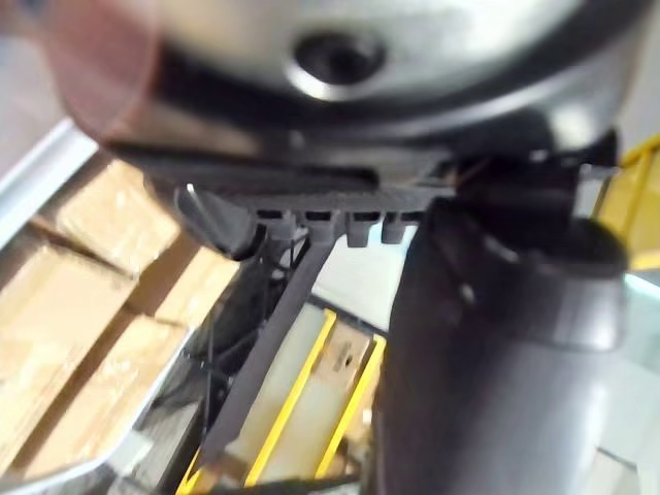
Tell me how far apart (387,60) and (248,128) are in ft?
0.08

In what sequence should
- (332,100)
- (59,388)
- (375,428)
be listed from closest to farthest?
(332,100)
(375,428)
(59,388)

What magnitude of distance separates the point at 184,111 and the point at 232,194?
2.8 cm

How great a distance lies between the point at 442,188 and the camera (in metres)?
0.06

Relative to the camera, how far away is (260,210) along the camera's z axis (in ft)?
0.32

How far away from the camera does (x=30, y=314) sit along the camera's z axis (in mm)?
311

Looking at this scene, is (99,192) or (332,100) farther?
(99,192)

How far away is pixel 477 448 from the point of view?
5.2cm

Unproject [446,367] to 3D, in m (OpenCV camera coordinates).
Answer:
(0.018, 0.018, 0.054)

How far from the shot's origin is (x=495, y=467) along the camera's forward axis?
0.168 feet

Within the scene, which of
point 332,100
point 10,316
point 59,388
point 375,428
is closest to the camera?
point 332,100

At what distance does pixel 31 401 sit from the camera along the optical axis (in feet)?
1.16

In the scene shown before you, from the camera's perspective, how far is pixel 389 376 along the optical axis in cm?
6.7

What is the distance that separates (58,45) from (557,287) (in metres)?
0.08

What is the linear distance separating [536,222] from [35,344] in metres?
0.47

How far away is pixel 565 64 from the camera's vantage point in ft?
0.14

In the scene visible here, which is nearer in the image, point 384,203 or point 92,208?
point 384,203

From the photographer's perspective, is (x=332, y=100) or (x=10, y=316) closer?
(x=332, y=100)

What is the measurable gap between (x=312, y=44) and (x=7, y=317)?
1.383ft

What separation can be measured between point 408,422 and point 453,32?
0.212 ft

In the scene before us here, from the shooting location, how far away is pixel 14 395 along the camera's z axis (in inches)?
13.01

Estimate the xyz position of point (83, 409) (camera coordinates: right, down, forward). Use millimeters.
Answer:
(-366, 203, 430)

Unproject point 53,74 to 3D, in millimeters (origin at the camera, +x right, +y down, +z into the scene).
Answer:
(-45, -30, 47)
